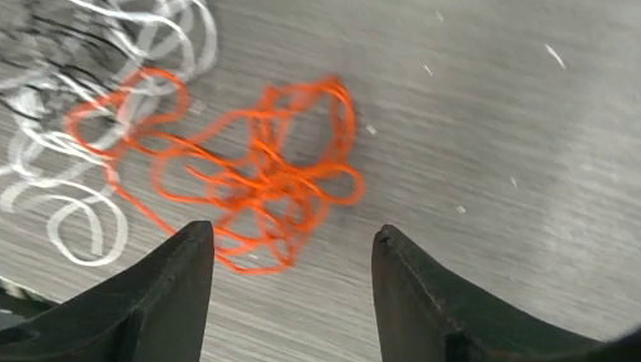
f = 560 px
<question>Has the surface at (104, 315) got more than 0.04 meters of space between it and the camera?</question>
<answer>Yes</answer>
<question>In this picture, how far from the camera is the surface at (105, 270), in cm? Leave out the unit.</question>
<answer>26.7</answer>
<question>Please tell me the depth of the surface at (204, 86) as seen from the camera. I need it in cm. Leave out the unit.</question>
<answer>24.7</answer>
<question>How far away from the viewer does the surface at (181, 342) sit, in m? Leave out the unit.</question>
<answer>0.109</answer>
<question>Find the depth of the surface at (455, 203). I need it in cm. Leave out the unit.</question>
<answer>23.1</answer>
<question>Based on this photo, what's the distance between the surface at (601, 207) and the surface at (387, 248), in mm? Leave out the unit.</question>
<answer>134</answer>
